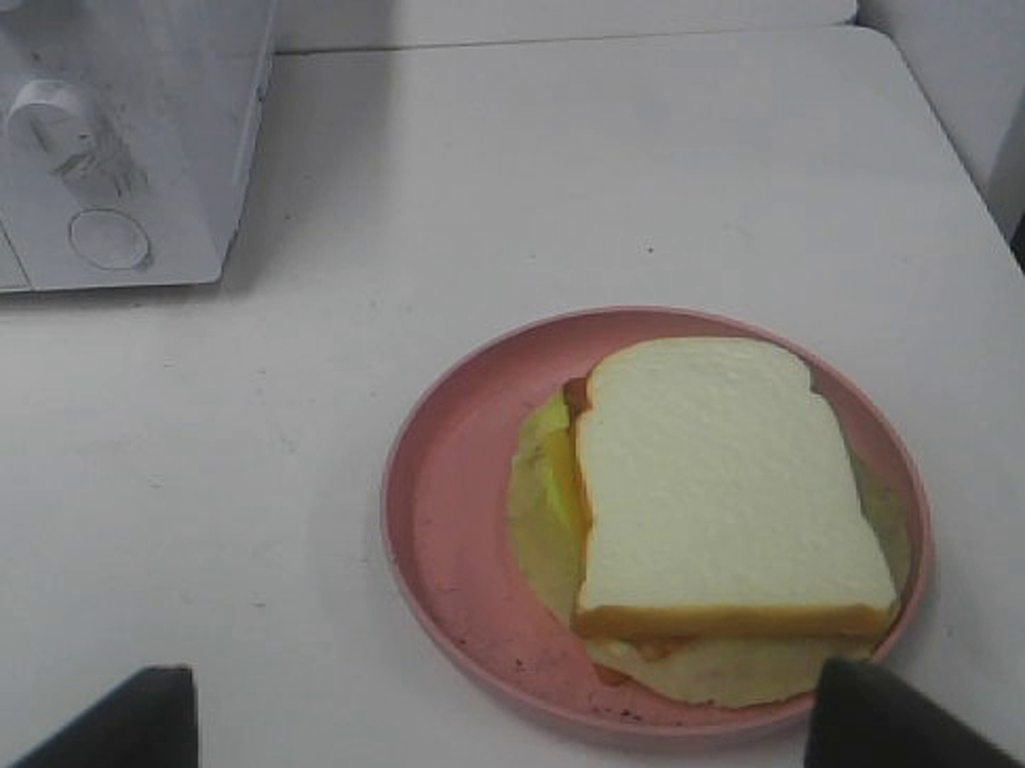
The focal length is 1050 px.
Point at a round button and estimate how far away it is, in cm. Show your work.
Position in the image: (110, 241)
Edges: (70, 239), (148, 239)
Size in the image = 148 - 70 = 78 px
Physical size ≈ 3.6 cm
Distance = focal length * physical size / size in the image = 1050 * 3.6 / 78 = 48.5 cm
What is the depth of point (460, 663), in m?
0.37
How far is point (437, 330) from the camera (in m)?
0.52
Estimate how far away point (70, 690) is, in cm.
39.5
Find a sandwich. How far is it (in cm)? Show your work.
Position in the image: (692, 526)
Edges: (596, 366), (809, 688)
Size in the image = sqrt((809 - 596)^2 + (688 - 366)^2) = 386 px
Physical size ≈ 14.4 cm
Distance = focal length * physical size / size in the image = 1050 * 14.4 / 386 = 39.2 cm
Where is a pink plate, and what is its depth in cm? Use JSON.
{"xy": [462, 581], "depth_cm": 41.0}
